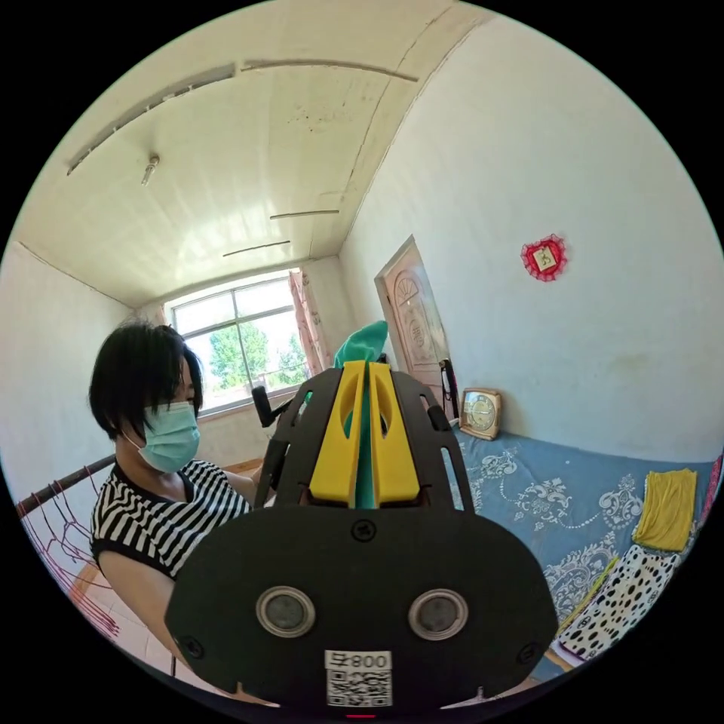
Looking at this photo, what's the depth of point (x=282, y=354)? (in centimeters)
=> Approx. 324.3 centimeters
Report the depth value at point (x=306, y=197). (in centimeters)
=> Approx. 180.7 centimeters
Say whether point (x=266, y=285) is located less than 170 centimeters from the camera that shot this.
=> No
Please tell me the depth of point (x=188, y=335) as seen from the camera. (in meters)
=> Approx. 2.796 meters
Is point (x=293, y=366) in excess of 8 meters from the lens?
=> No
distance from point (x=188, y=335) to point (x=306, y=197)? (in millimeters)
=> Approx. 2858 millimeters
